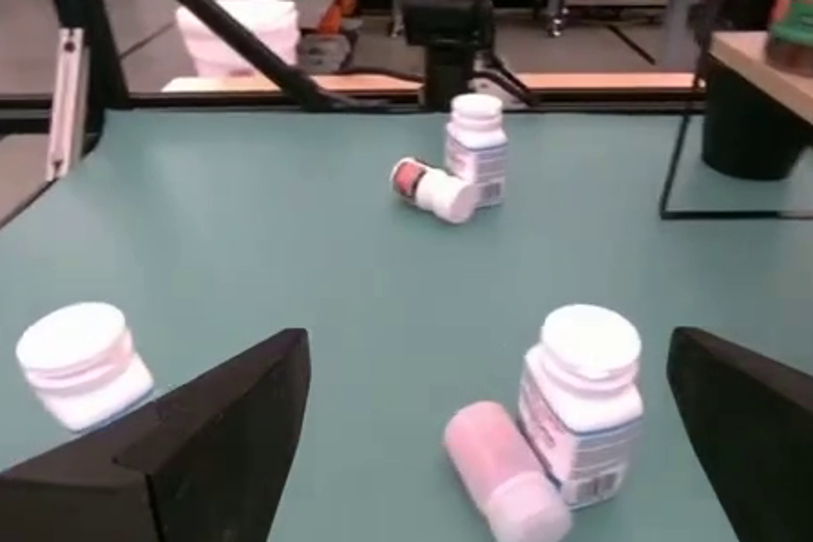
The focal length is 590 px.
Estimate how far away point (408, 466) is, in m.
0.28
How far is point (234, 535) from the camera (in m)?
0.08
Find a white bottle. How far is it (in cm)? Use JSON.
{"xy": [580, 401], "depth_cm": 23.5}
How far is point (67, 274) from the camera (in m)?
0.40
